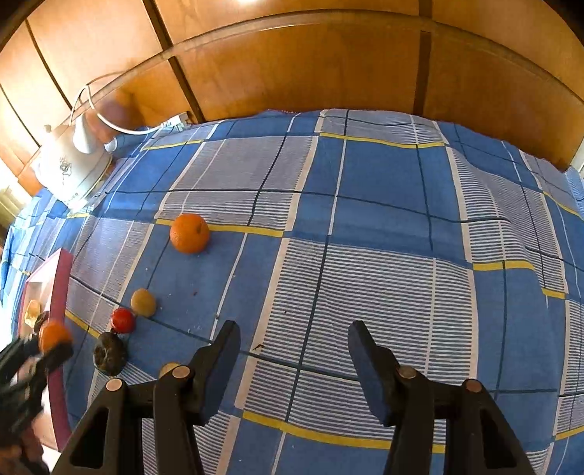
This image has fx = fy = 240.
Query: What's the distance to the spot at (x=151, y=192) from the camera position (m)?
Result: 0.294 metres
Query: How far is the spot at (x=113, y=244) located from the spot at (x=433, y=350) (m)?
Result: 0.372 metres
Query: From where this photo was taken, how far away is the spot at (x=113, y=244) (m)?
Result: 0.256 metres
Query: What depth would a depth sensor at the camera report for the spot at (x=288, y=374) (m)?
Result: 0.151 metres
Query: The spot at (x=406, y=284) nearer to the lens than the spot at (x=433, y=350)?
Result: no
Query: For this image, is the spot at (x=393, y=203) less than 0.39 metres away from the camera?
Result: yes
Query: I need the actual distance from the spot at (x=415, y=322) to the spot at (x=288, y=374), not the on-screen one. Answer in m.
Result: 0.103 metres
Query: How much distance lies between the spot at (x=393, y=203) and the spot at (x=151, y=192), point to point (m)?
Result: 0.308 metres
